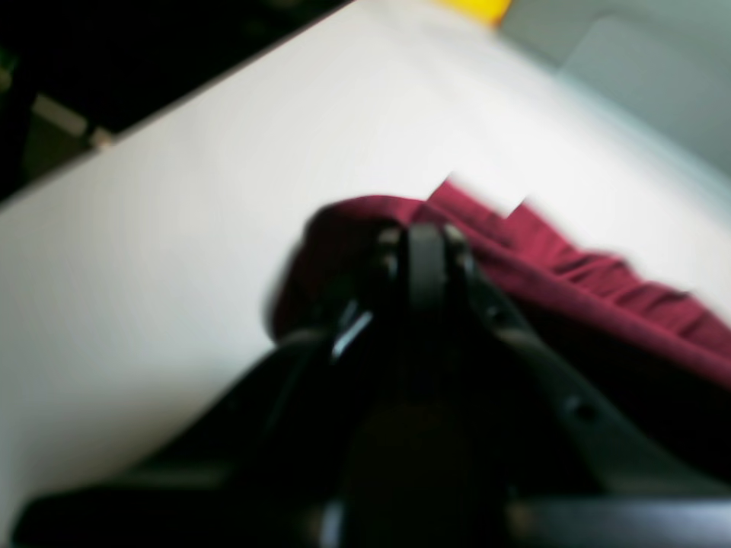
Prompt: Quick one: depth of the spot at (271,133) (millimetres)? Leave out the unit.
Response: 364

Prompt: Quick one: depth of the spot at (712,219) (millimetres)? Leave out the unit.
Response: 478

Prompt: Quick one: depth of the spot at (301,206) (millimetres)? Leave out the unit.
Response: 326

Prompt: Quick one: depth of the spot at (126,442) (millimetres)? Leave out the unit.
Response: 219

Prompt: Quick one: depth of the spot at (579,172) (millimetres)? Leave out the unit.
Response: 453

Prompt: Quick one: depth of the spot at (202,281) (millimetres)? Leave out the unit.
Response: 274

